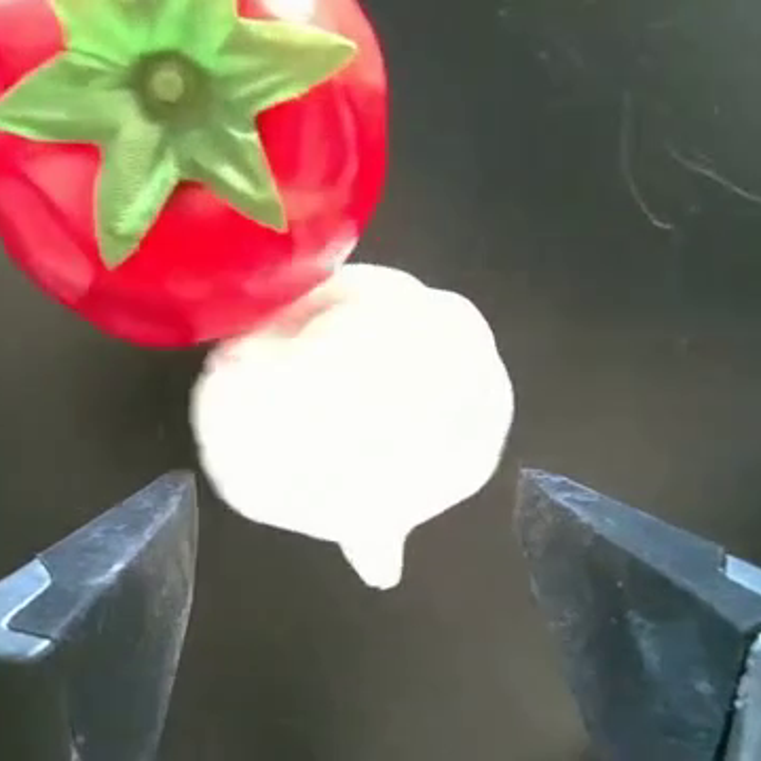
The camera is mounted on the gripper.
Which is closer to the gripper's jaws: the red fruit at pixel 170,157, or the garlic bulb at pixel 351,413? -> The garlic bulb
